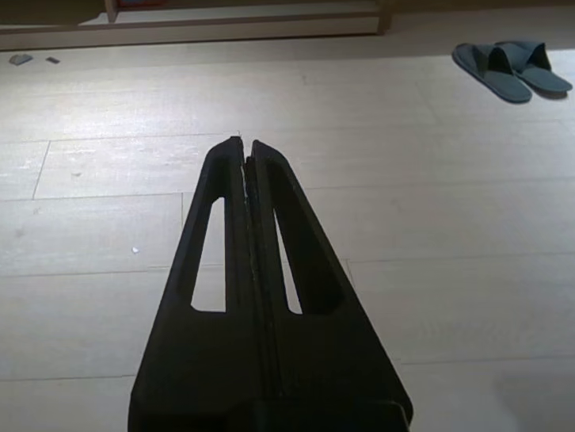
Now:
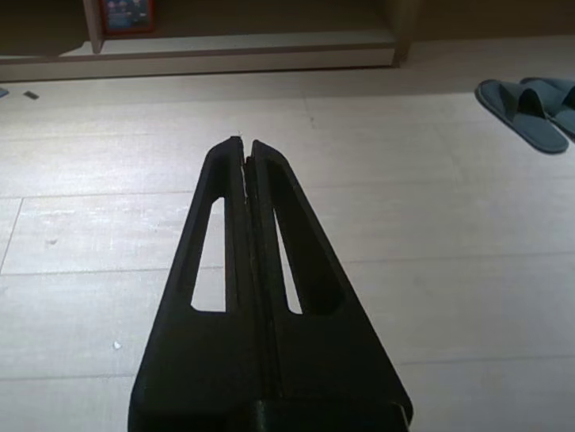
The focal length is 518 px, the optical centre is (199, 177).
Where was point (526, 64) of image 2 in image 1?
[499, 31]
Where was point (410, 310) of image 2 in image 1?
[385, 222]
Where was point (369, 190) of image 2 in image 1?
[353, 132]
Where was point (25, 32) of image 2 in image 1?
[47, 6]
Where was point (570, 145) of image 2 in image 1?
[533, 96]
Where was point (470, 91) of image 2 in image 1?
[448, 54]
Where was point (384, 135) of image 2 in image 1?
[368, 90]
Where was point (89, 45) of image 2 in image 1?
[104, 16]
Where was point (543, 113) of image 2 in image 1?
[511, 70]
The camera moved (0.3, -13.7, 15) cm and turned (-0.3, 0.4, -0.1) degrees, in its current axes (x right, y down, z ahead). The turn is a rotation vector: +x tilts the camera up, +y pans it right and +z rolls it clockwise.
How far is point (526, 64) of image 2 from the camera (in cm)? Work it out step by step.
Match in image 1: (499, 31)
Lens distortion: small
Corrected for the turn = (499, 31) rotated by (0.3, -0.4, 0.1) degrees = (495, 29)
Shift in y = 29 − 64 = -35 px
Pixels from centre = 29 − 177 = -148 px
Depth = (focal length × move down − pixels from centre × move ahead) / shift = (518 × (-13.7) − (-148) × 15) / (-35) = (-7096.6 − (-2220)) / (-35) = -4876.6 / (-35) = 139.3 cm
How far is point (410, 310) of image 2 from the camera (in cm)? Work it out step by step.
Match in image 1: (385, 222)
Lens distortion: small
Corrected for the turn = (385, 222) rotated by (0.3, -0.4, 0.1) degrees = (381, 219)
Shift in y = 219 − 310 = -91 px
Pixels from centre = 219 − 177 = 42 px
Depth = (focal length × move down − pixels from centre × move ahead) / shift = (518 × (-13.7) − 42 × 15) / (-91) = (-7096.6 − 630) / (-91) = -7726.6 / (-91) = 84.9 cm
